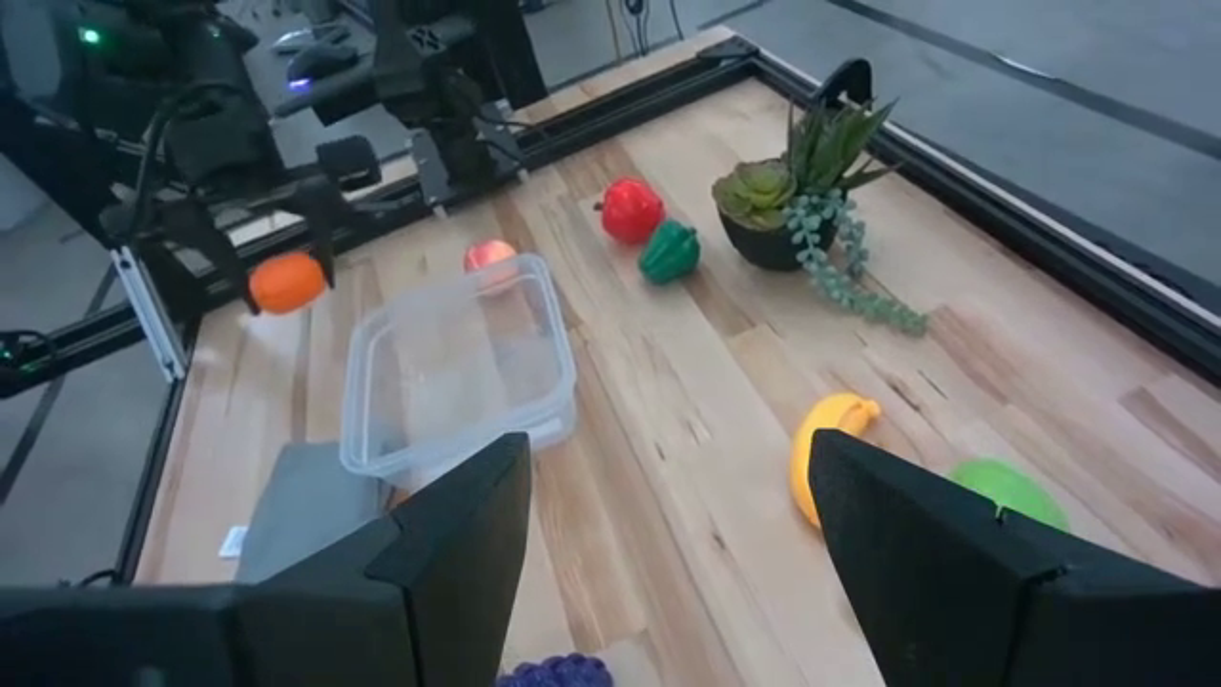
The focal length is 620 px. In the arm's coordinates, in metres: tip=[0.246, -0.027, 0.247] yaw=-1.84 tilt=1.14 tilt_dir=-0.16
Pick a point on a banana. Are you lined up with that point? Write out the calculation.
Banana: pixel (846, 411)
Where the gripper would land, going straight down: below the picture
Gap right in the picture ~ 0.079 m
Gap up in the picture ~ 0.174 m
Picture right, in the arm's axes = (cos(yaw), sin(yaw)) = (cos(-1.84), sin(-1.84)) = (-0.266, -0.964)
Picture up, in the arm's axes = (-sin(yaw), cos(yaw)) = (0.964, -0.266)
Move = gap right * picture right + gap up * picture up = 0.079 * (-0.266, -0.964) + 0.174 * (0.964, -0.266) = (0.147, -0.122) m
New position = tip + move = (0.246, -0.027) + (0.147, -0.122) = (0.393, -0.149) m
Length of the move = sqrt(0.147**2 + (-0.122)**2) = 0.191 m
Lined up (within 0.02 m)? 0.191 >= 0.02, so no
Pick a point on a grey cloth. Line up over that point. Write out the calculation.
Grey cloth: pixel (319, 499)
Where the gripper would land, going straight down: below the picture
Gap right in the picture ~ -0.294 m
Gap up in the picture ~ 0.172 m
Picture right, in the arm's axes = (cos(yaw), sin(yaw)) = (cos(-1.84), sin(-1.84)) = (-0.266, -0.964)
Picture up, in the arm's axes = (-sin(yaw), cos(yaw)) = (0.964, -0.266)
Move = gap right * picture right + gap up * picture up = -0.294 * (-0.266, -0.964) + 0.172 * (0.964, -0.266) = (0.244, 0.238) m
New position = tip + move = (0.246, -0.027) + (0.244, 0.238) = (0.490, 0.211) m
Length of the move = sqrt(0.244**2 + 0.238**2) = 0.341 m
Lined up to begin with (within 0.02 m)? 0.341 >= 0.02, so no
